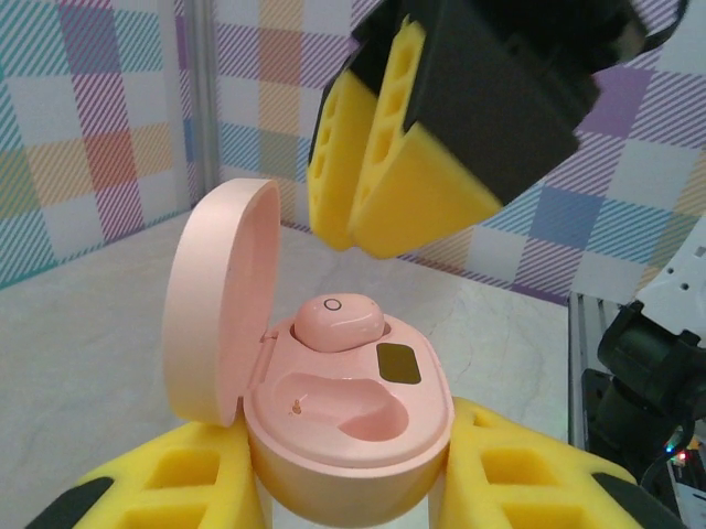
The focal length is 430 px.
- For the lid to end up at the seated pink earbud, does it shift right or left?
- Right.
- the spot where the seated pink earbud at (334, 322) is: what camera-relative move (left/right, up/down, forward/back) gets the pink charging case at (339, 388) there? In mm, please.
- Left by 1 millimetre, up by 11 millimetres and forward by 12 millimetres.
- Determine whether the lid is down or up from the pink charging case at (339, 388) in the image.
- Up.
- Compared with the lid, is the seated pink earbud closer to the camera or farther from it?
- Farther.
